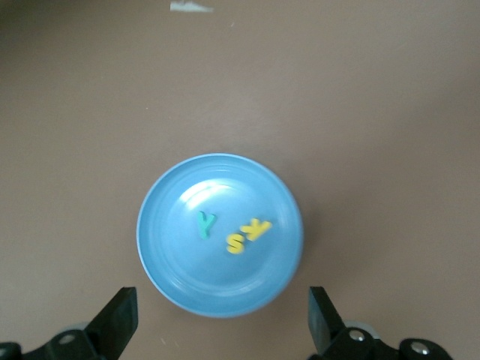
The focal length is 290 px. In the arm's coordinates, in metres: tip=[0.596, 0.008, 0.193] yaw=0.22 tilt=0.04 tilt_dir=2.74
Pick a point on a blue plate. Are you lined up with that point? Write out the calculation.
Blue plate: at (220, 232)
Where the gripper would land: (239, 222)
Error right in the picture ≈ -0.024 m
Error up in the picture ≈ -0.011 m
Picture right, in the arm's axes = (cos(yaw), sin(yaw)) = (cos(0.22), sin(0.22)) = (0.976, 0.218)
Picture up, in the arm's axes = (-sin(yaw), cos(yaw)) = (-0.218, 0.976)
Move = error right × picture right + error up × picture up = -0.024 × (0.976, 0.218) + (-0.011) × (-0.218, 0.976) = (-0.021, -0.016) m
New position = tip + move = (0.596, 0.008) + (-0.021, -0.016) = (0.575, -0.008) m
Length of the move = √((-0.021)² + (-0.016)²) = 0.026 m
Lined up (within 0.02 m)? 0.026 ≥ 0.02, so no
